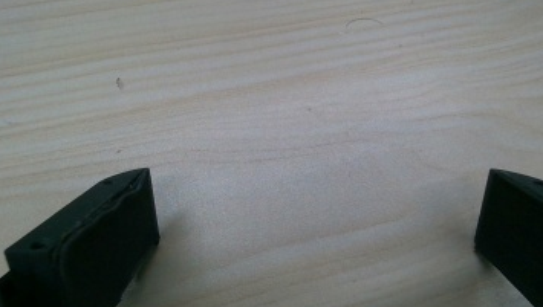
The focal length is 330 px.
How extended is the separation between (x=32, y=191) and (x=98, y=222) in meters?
0.058

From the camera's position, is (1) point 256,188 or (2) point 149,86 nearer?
(1) point 256,188

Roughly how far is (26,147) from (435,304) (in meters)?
0.136

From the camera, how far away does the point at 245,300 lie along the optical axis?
0.288ft

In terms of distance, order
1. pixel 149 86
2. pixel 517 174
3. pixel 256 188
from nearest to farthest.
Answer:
pixel 517 174 → pixel 256 188 → pixel 149 86

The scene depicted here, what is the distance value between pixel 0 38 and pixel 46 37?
1.8cm

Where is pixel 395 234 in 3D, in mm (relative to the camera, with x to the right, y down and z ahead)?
(36, 23, 94)

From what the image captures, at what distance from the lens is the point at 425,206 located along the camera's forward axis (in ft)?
0.319

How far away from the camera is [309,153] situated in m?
0.108

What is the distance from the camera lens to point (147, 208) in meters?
0.083

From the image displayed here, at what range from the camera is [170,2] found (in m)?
0.146

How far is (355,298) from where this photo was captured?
0.283 feet

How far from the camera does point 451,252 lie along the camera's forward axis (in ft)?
0.297

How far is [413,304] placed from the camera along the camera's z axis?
85 millimetres

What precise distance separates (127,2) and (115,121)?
0.203 ft

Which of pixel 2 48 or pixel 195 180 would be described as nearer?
pixel 195 180

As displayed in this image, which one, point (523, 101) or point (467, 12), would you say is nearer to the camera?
point (523, 101)

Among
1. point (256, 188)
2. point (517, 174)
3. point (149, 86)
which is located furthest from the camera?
point (149, 86)

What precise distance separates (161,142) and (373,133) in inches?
2.80

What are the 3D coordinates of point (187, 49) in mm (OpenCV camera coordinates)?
(-33, -40, 132)

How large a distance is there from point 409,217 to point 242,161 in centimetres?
5.4

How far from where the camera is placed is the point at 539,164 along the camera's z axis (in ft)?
0.333

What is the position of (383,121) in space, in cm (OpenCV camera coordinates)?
(3.8, -1.1, 11.2)
